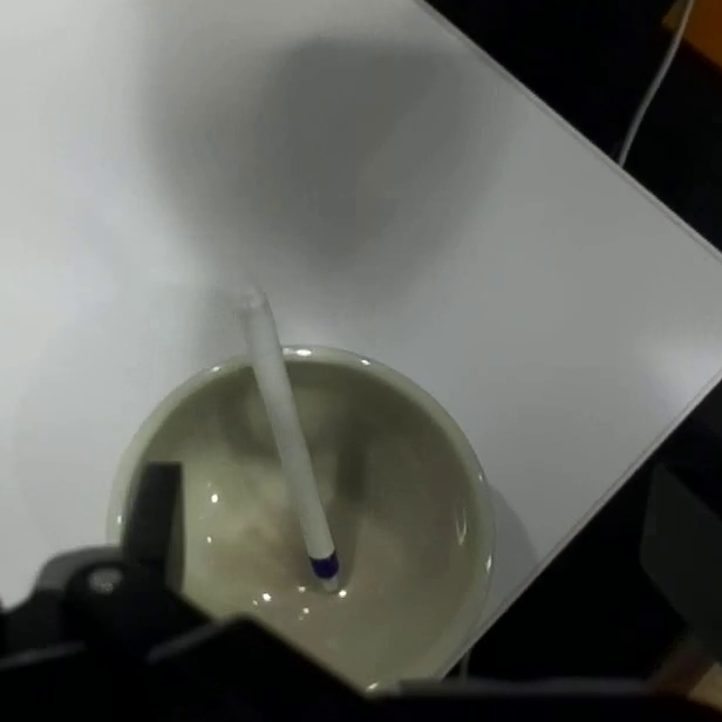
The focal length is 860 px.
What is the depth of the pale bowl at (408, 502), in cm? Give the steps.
Real span ≈ 13.3 cm
Opposite edges: (152, 415), (489, 587)
Apparent span = √((489 - 152)² + (587 - 415)²) = 378 px
Depth = focal length × real span / apparent span = 860 × 13.3 / 378 = 30.3 cm
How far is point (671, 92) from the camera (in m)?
1.043
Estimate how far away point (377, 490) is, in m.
0.338
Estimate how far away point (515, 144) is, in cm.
34.0
